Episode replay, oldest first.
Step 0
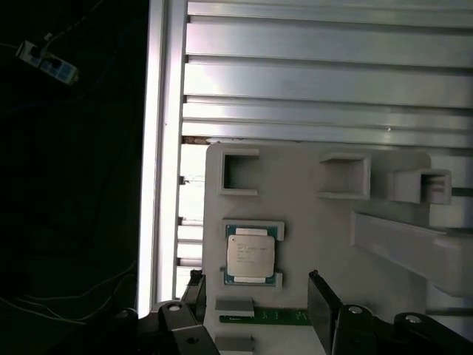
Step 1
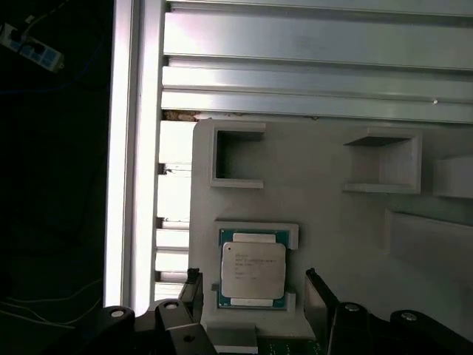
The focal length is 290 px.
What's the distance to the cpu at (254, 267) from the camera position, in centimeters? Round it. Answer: 20 centimeters
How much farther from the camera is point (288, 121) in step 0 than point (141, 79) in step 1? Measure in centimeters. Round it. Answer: 7 centimeters
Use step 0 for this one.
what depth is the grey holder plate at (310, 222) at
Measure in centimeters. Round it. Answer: 28 centimeters
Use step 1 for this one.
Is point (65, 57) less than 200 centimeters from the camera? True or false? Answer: true
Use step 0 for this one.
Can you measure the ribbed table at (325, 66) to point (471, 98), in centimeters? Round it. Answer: 15 centimeters
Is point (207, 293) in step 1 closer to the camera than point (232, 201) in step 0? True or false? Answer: true
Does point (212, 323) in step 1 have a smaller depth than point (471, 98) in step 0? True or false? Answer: true
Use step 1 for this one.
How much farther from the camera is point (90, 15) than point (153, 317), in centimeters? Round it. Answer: 92 centimeters
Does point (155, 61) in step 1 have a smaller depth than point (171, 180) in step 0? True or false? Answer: true
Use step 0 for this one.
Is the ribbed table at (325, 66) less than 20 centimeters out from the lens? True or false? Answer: false
